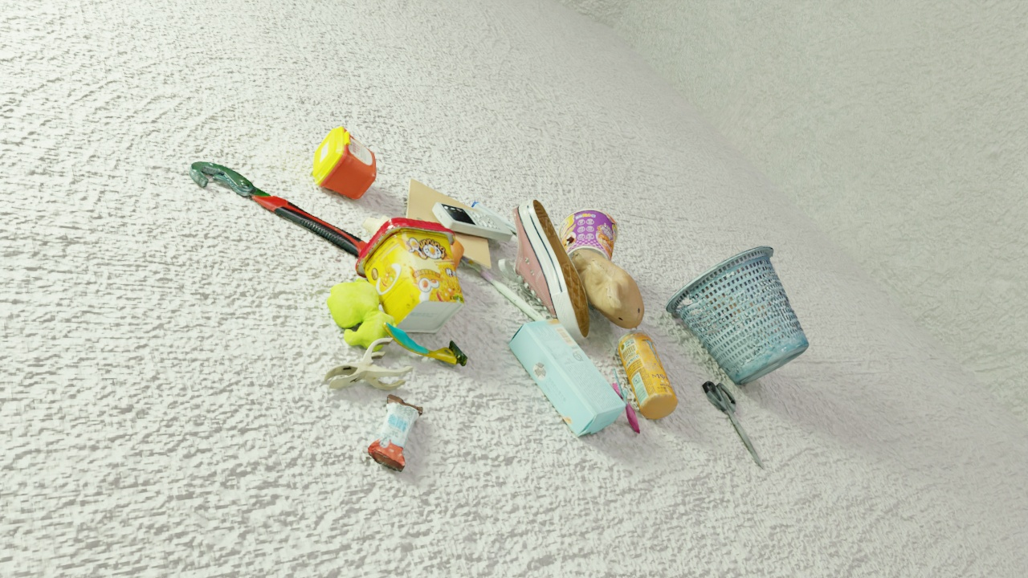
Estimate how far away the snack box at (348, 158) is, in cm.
111.9
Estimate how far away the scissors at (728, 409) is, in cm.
124.2
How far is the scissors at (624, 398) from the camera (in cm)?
104.0
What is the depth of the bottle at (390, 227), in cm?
107.1
